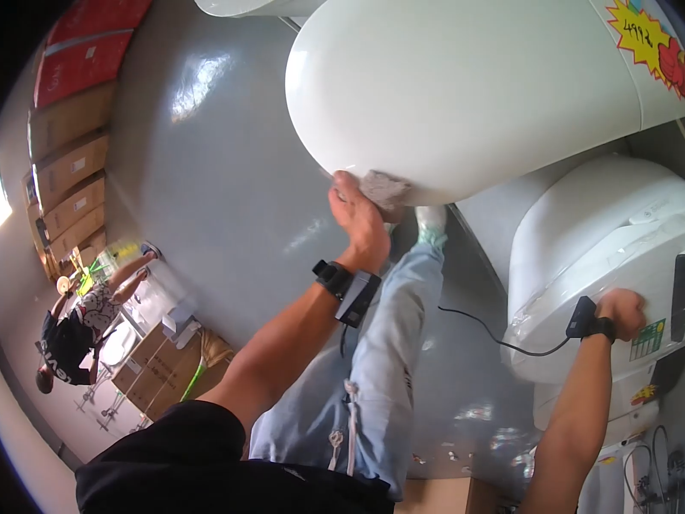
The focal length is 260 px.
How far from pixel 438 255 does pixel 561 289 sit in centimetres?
46.7

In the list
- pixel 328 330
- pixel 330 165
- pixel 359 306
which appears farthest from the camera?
pixel 330 165

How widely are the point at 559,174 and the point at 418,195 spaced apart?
1.870 feet

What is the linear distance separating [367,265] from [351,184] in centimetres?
12.3

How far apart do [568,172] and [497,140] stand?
0.548 meters

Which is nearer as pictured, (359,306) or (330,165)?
(359,306)

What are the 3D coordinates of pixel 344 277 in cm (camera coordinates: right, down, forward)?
(0.3, 2.7, 34.7)

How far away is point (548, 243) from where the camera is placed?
1.468ft

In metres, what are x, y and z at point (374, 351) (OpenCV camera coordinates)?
(0.061, 0.182, 0.485)

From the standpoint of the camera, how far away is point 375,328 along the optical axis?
518mm

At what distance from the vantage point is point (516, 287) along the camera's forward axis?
1.778 feet

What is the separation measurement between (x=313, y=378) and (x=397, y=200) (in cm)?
38.1

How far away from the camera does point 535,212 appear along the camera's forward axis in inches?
22.97

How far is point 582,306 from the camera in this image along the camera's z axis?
27.8cm

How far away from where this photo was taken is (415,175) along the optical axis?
1.147 feet

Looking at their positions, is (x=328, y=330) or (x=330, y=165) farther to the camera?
(x=330, y=165)

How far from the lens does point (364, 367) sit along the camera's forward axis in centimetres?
47.7

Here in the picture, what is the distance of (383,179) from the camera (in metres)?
0.350

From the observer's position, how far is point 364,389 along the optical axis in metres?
0.446

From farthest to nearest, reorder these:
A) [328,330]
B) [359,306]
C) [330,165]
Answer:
[330,165], [328,330], [359,306]

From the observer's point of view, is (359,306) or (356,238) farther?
(356,238)

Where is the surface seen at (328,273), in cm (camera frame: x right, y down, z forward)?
(-1.9, 2.1, 35.1)

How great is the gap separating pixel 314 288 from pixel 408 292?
0.954ft
